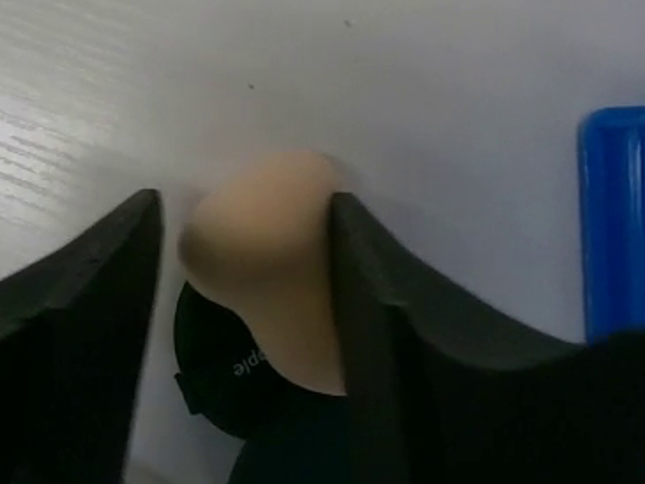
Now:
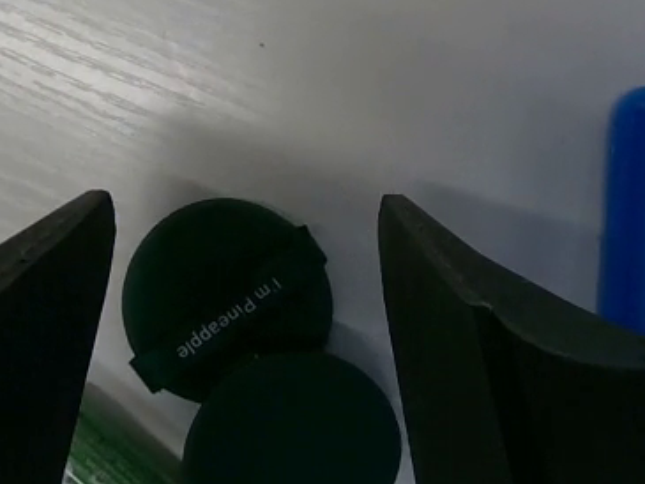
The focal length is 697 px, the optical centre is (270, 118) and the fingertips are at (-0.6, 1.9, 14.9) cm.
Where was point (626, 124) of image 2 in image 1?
[594, 141]
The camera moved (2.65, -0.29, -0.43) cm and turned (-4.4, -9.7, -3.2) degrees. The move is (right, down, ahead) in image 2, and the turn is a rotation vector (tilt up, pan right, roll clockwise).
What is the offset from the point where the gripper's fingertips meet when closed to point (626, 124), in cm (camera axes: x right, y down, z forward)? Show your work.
Match in image 1: (594, 141)
Lens distortion: small
With the camera's turn undone = (594, 141) rotated by (4.4, 9.7, 3.2) degrees = (751, 110)
Shift in x = 751 - 626 = 125 px
Pixels from centre = 751 - 270 = 481 px
Depth = (focal length · move right - pixels from centre · move ahead) / shift = (697 · 2.65 - 481 · (-0.43)) / 125 = (1847.05 - (-206.83)) / 125 = 2053.88 / 125 = 16.4 cm
Right of the camera = (x - centre x) · depth / focal length = (626 - 270) · 16.4 / 697 = 8.4 cm
Down from the camera = (y - centre y) · depth / focal length = (124 - 118) · 16.4 / 697 = 0.1 cm
From the fingertips = (right, down, depth) - fingertips = (8.4, 0.1, 16.4) - (-0.6, 1.9, 14.9) = (9.0, -1.8, 1.5) cm
Between the fingers? no
